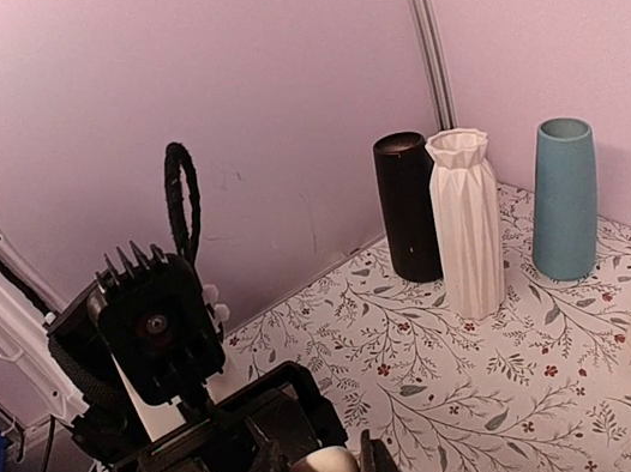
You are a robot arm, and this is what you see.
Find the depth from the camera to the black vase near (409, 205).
54 centimeters
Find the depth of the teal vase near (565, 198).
44 centimeters
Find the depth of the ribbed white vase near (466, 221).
43 centimeters
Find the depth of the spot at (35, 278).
26 centimeters
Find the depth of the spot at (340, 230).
78 centimeters
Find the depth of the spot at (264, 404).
15 centimeters
